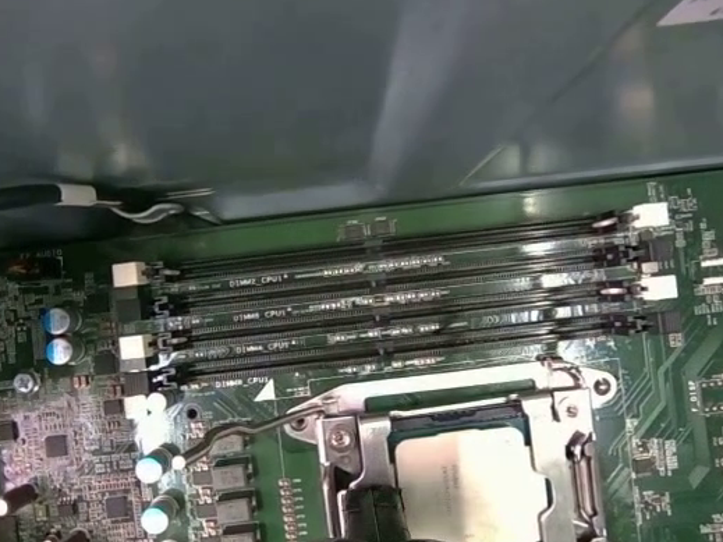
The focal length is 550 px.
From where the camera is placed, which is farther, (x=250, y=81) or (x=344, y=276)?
(x=344, y=276)

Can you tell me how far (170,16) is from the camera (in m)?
0.062

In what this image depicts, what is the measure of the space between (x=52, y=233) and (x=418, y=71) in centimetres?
12.7

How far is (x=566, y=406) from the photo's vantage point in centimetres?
16.7

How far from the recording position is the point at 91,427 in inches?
6.52

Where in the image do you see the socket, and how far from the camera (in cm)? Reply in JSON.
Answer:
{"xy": [577, 435], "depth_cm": 16.7}

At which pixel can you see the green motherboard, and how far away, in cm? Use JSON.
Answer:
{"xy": [718, 429], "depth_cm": 17.5}

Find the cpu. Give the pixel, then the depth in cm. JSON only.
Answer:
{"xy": [474, 477], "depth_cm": 16.2}

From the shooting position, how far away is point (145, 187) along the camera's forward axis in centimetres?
13.5

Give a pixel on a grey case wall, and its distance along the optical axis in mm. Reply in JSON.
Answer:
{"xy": [315, 67], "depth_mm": 78}

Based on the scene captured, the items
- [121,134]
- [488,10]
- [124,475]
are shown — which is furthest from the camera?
[124,475]

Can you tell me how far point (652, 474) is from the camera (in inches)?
6.80

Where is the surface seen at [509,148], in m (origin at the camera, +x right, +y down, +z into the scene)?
(0.034, -0.028, 0.131)

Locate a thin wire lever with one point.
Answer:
[263, 427]

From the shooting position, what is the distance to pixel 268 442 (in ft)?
0.551

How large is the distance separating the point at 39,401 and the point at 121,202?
0.074 metres

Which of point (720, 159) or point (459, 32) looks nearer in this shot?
point (459, 32)

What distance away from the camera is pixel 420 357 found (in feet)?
0.558

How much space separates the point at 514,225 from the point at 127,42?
0.132 meters

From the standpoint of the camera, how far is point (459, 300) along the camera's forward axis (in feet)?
0.562

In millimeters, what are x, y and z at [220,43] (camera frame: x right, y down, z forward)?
(-18, -28, 69)

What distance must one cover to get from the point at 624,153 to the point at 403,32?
0.103m
